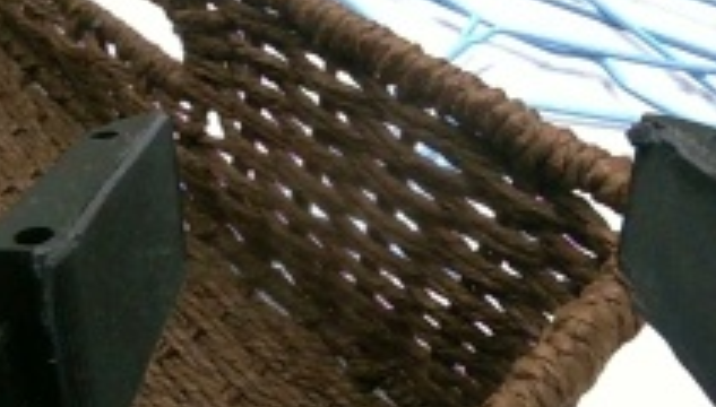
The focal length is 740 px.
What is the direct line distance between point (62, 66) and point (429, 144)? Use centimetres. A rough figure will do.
19 centimetres
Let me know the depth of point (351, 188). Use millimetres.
189 millimetres
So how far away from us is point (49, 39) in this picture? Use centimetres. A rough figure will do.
28 centimetres
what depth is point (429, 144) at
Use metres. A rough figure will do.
0.16 metres
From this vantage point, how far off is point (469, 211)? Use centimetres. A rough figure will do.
16 centimetres
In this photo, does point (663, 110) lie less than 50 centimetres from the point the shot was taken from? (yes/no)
yes
